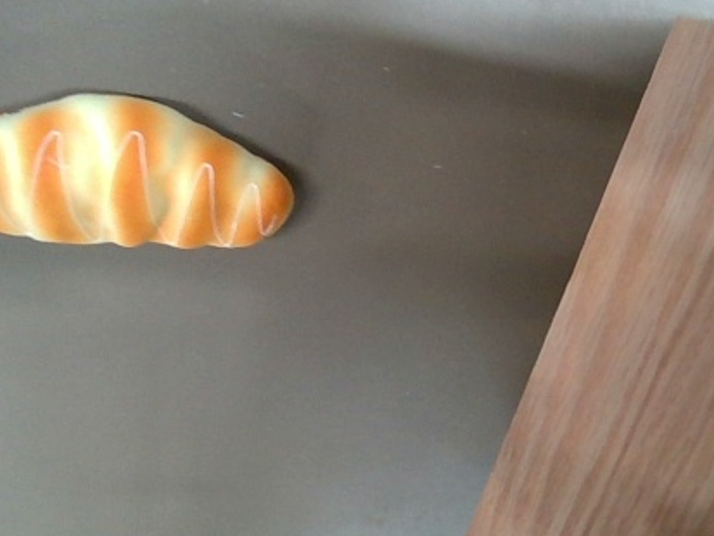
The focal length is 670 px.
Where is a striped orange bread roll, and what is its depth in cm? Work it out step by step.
Pixel: (108, 172)
Opposite edges: (104, 242), (110, 93)
Span in the image = sqrt((110 - 104)^2 + (242 - 93)^2) = 149 px
Real span ≈ 5.9 cm
Distance from the camera = focal length * real span / span in the image = 670 * 5.9 / 149 = 26.5 cm
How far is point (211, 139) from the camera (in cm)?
28.2
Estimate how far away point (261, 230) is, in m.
0.30
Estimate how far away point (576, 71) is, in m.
0.34
